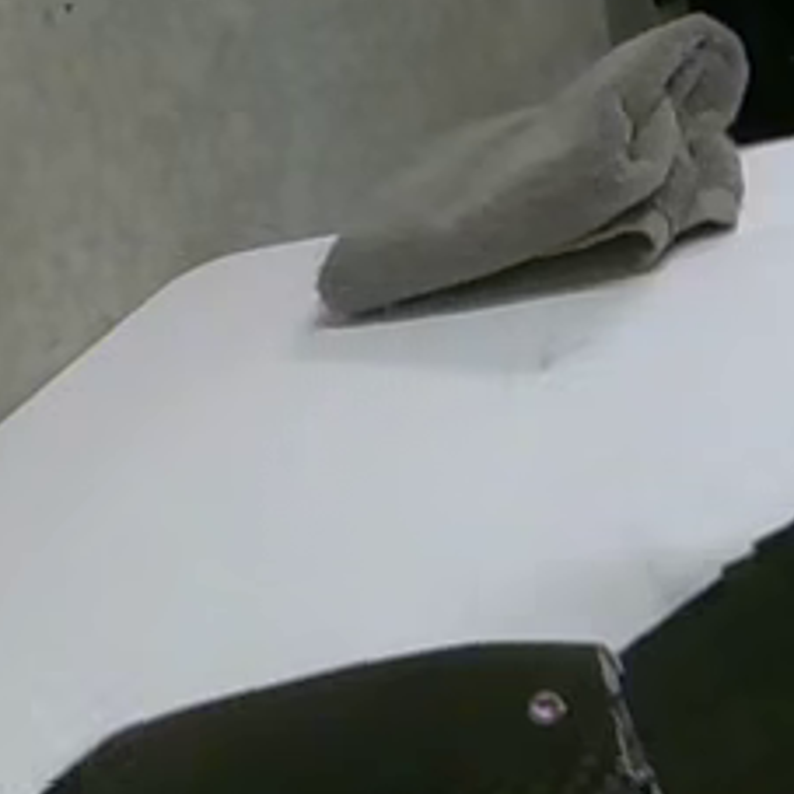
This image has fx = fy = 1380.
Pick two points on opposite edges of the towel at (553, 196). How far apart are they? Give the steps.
Real size ~ 23.4 cm
Edges: (335, 306), (738, 104)
Size in pixels = sqrt((738 - 335)**2 + (306 - 104)**2) = 451 px
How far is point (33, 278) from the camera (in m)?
0.918
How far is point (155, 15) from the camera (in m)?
1.049
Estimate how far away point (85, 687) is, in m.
0.524
